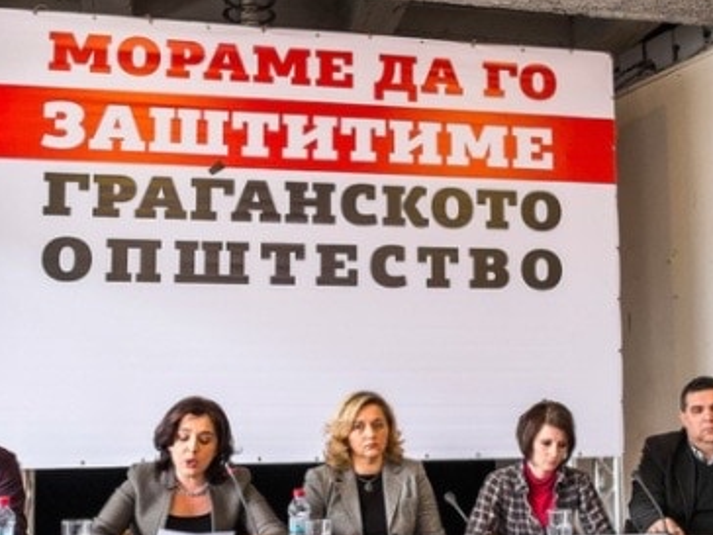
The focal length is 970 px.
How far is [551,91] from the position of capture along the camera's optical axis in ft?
11.1

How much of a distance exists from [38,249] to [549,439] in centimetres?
160

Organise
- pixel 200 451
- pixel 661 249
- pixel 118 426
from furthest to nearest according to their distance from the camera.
1. pixel 661 249
2. pixel 118 426
3. pixel 200 451

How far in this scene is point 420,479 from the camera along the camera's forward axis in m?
2.57

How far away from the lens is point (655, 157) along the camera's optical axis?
389cm

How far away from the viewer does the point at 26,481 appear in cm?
294

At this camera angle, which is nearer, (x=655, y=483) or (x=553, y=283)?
(x=655, y=483)

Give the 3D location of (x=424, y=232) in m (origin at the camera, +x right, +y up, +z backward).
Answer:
(0.22, 0.12, -3.21)

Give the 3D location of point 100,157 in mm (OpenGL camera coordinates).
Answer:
(-789, 338, -3019)

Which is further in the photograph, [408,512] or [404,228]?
[404,228]

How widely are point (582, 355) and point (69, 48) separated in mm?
1940

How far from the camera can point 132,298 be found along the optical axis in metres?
2.98

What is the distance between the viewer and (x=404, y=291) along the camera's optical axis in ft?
10.4

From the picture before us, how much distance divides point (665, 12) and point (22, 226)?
231 centimetres

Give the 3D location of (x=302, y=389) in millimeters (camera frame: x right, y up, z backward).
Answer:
(-171, -386, -3069)

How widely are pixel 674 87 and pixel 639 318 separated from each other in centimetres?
93

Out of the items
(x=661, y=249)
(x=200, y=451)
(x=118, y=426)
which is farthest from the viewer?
(x=661, y=249)

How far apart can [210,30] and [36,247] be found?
89 centimetres

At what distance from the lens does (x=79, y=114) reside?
3.02 metres

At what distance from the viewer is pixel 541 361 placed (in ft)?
10.6

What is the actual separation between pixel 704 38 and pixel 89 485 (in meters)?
3.35

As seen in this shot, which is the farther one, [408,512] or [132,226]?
[132,226]

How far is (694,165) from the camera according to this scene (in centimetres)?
368
